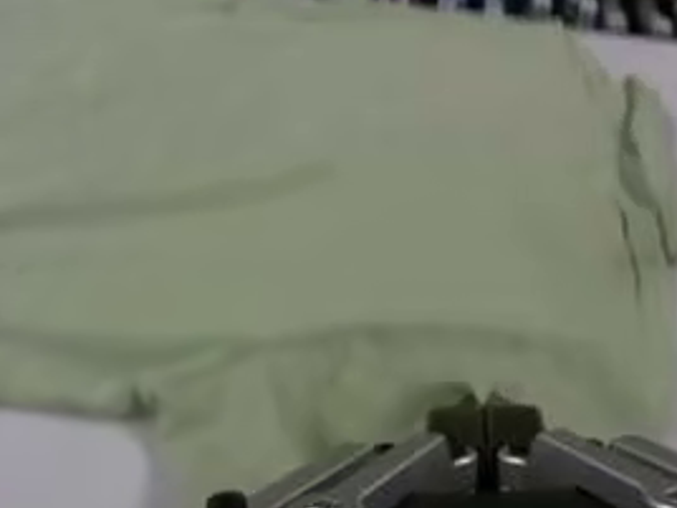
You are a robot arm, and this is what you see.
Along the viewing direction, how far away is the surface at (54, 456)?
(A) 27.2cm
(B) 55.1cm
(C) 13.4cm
A
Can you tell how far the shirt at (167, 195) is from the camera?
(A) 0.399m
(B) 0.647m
A
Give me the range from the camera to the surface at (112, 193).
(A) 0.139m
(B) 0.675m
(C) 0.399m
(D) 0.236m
C
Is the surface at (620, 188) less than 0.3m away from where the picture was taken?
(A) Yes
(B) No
B
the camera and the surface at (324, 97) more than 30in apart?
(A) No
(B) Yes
A
